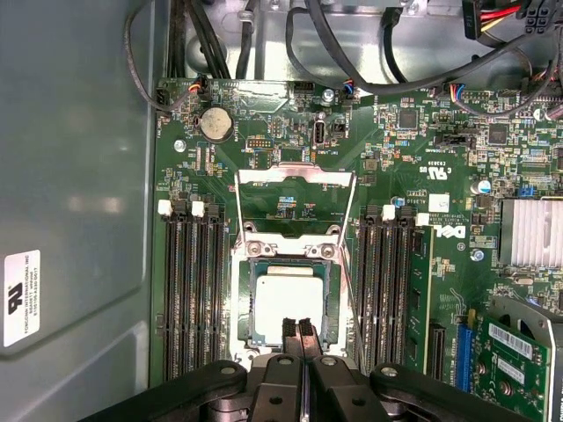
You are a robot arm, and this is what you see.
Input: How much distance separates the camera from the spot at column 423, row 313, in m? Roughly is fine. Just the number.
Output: 0.20
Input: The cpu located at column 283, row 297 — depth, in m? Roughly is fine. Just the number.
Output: 0.22
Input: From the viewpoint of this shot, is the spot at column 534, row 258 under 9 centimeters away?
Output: nope
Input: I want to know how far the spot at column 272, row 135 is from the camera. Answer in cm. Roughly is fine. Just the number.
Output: 23
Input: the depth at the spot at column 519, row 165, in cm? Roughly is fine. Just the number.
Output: 23
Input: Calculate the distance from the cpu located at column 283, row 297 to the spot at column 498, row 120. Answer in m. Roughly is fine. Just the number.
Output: 0.18
